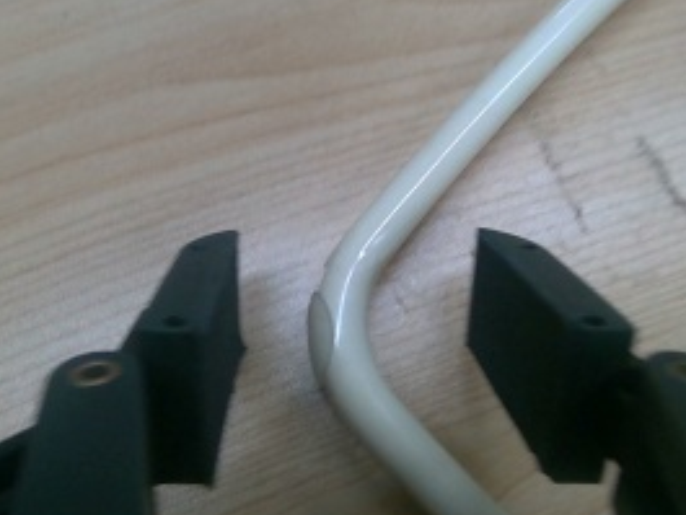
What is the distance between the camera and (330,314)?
0.358ft

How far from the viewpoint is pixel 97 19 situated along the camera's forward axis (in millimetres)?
135

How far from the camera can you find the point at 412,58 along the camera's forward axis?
0.132 meters

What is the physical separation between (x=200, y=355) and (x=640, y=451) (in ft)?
0.174

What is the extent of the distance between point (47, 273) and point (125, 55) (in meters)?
0.056

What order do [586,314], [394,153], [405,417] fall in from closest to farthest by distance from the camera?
1. [586,314]
2. [405,417]
3. [394,153]

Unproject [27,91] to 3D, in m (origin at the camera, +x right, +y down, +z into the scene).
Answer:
(-0.077, -0.040, 0.129)

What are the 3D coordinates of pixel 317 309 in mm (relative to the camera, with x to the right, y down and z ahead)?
(-5, 10, 111)

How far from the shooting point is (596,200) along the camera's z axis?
124 millimetres

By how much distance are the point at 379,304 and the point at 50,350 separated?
0.069 m

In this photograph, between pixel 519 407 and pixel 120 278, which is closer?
pixel 519 407

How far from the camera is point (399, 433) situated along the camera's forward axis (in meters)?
0.102

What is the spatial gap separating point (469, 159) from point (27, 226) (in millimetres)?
98

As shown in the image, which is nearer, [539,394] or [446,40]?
[539,394]

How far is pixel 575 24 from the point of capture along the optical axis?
0.410 feet

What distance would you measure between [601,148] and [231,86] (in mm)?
84

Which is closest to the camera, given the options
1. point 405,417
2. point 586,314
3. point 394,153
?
point 586,314

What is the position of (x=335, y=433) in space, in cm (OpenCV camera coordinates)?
(-0.2, 3.4, 11.1)

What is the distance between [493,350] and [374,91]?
0.224 ft

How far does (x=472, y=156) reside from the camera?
0.121 metres

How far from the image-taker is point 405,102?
129 millimetres

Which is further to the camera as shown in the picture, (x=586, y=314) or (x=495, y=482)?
(x=495, y=482)

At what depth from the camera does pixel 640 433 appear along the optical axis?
0.069 m
